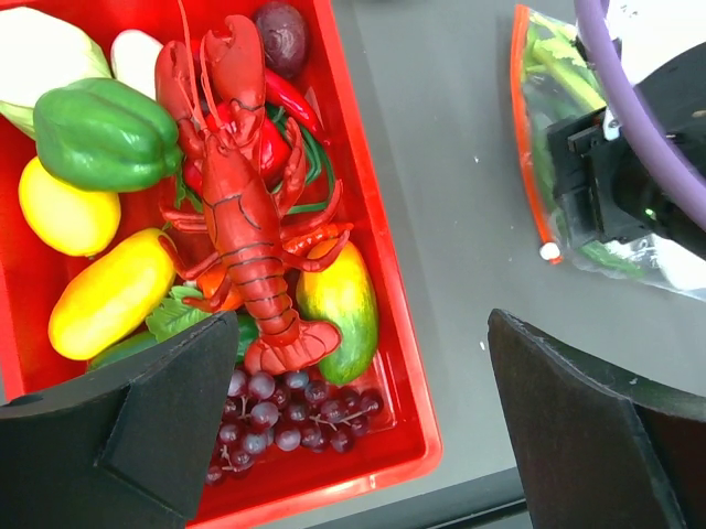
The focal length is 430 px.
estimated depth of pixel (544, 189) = 41.1 centimeters
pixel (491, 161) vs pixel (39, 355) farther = pixel (491, 161)
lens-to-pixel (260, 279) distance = 30.6 centimeters
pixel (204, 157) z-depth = 31.2 centimeters
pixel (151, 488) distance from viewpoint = 9.0 centimeters
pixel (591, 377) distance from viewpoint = 8.7 centimeters
